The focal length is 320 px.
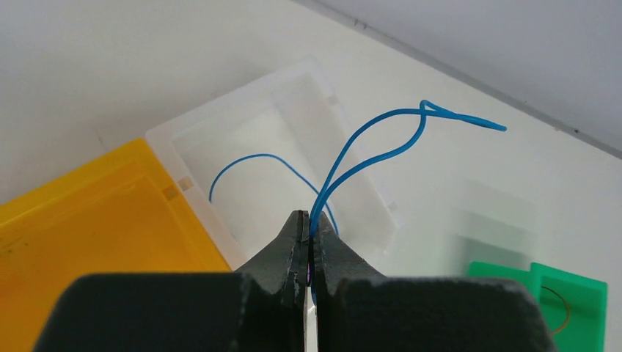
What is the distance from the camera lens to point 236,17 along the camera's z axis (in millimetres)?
280

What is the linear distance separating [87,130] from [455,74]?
37.9 cm

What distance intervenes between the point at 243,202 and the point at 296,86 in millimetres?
106

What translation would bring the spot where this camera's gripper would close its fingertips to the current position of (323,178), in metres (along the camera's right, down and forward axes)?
(0.009, -0.019, 0.149)

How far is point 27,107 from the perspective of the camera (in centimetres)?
21.8

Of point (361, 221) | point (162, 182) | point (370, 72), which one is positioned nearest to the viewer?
point (162, 182)

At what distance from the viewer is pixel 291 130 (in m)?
0.290

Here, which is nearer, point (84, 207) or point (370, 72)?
point (84, 207)

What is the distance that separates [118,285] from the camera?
33mm

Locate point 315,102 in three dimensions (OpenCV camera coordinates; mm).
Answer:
(0, -56, 231)

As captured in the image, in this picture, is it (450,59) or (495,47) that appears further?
(450,59)

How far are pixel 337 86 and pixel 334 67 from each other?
0.019 metres

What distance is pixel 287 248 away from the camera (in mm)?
95

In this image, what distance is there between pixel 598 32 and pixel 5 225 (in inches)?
18.50

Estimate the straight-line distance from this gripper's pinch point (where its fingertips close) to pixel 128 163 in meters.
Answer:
0.105

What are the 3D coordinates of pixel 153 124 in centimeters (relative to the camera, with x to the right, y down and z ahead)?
(-12.6, -4.3, 24.7)

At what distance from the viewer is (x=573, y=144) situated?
459 millimetres

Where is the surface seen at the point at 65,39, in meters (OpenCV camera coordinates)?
(-0.183, -0.102, 0.229)

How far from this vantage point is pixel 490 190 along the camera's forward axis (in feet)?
1.262

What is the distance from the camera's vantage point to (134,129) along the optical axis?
0.242 m

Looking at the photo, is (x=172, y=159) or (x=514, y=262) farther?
(x=514, y=262)

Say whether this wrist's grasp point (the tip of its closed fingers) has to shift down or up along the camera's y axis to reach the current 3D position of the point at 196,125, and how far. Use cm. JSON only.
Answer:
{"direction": "up", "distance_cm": 5.0}

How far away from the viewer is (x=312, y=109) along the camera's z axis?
242 millimetres

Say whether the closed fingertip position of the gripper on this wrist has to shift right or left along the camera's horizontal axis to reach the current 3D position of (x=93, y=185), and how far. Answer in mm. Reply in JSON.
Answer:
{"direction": "left", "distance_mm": 116}

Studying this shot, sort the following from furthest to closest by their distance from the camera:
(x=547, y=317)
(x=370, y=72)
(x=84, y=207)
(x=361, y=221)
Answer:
(x=547, y=317)
(x=370, y=72)
(x=361, y=221)
(x=84, y=207)

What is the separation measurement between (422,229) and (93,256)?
296 mm

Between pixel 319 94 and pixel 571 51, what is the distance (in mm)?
294
